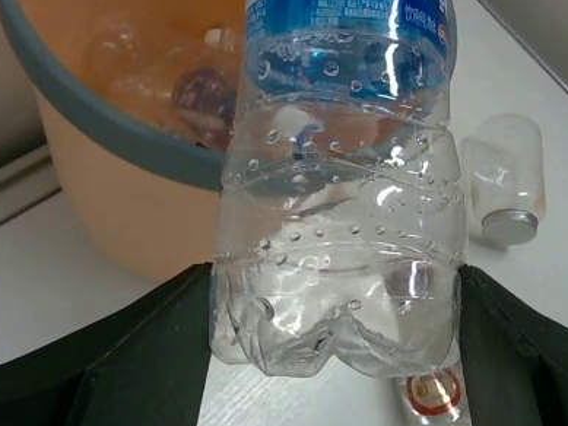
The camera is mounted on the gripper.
**Tell me the distance from the viewpoint to the bottle at [339, 148].**
~5.1 inches

**Tell me the distance from the viewpoint to the surface at [173, 353].**
~4.6 inches

**Tell me the distance from the viewpoint to the surface at [273, 193].**
~5.2 inches

**Tell me the distance from the viewpoint to the surface at [348, 339].**
~4.9 inches

**Tell me the distance from the viewpoint to the surface at [213, 85].**
~17.5 inches

**Tell me the distance from the viewpoint to the surface at [291, 387].**
~18.3 inches

